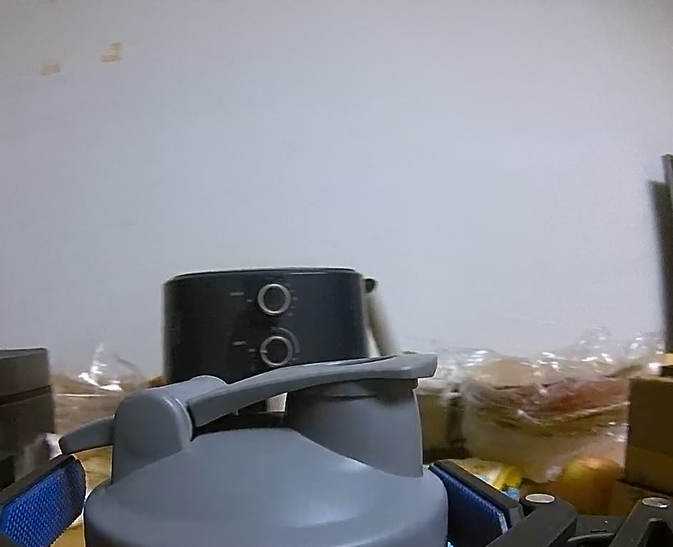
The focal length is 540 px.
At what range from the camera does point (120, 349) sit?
0.981 m

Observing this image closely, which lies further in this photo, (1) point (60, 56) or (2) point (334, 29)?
(2) point (334, 29)

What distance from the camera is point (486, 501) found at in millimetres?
107

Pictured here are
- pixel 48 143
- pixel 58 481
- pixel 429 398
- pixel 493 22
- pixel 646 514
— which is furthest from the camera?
pixel 493 22

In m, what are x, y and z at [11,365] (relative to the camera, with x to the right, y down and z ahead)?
(-0.372, 0.099, 0.531)

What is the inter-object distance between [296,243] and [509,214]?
1.700 ft

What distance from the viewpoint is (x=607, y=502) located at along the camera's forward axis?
1.479 feet

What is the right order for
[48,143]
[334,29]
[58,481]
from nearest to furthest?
[58,481]
[48,143]
[334,29]

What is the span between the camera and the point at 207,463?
10.3cm

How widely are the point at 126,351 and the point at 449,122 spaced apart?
2.888 feet

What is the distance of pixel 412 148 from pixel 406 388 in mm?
1121

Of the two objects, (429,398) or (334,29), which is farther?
(334,29)

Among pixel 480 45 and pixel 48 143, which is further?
pixel 480 45

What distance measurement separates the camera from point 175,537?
88mm

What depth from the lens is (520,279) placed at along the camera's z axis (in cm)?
121.8

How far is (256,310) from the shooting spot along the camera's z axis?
23.26 inches

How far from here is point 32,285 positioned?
3.117 ft

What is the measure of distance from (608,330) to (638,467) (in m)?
0.988

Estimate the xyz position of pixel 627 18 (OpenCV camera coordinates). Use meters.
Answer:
(1.003, -0.872, 1.458)

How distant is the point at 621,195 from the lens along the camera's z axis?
133.4 centimetres

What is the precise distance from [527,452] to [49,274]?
2.986 ft

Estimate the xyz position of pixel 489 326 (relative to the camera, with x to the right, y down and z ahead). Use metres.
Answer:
(0.350, 0.112, 1.184)

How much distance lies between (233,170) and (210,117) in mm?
131
